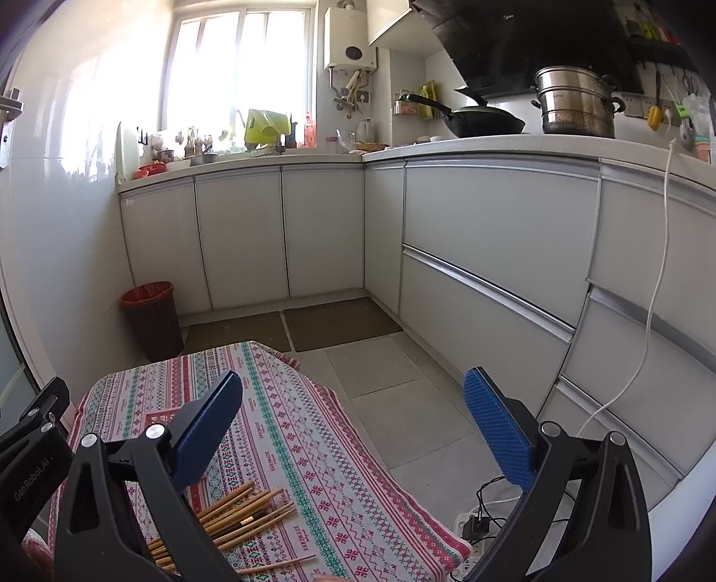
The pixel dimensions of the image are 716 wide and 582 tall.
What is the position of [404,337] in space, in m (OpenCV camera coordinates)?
(0.226, 0.184, 1.196)

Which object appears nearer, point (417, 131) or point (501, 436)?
point (501, 436)

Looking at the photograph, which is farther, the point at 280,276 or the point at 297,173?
the point at 280,276

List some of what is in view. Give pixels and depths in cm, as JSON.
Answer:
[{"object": "chopsticks", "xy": [242, 519], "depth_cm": 26.1}]

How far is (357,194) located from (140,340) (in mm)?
1230

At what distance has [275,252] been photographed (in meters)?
1.274

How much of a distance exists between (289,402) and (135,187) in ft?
3.844

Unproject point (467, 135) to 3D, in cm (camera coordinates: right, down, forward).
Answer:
(42.5, -59.6, 83.6)

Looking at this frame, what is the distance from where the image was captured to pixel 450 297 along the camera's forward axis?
2.724 ft

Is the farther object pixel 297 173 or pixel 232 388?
pixel 297 173

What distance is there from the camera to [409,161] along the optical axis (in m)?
0.896

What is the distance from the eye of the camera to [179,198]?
1004mm

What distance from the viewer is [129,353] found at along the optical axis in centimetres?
89.0

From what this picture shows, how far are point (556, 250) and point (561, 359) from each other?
0.760ft

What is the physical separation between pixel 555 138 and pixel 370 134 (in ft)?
4.779

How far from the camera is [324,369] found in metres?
1.009

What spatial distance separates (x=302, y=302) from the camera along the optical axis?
56.54 inches

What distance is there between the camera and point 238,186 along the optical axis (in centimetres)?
109.1
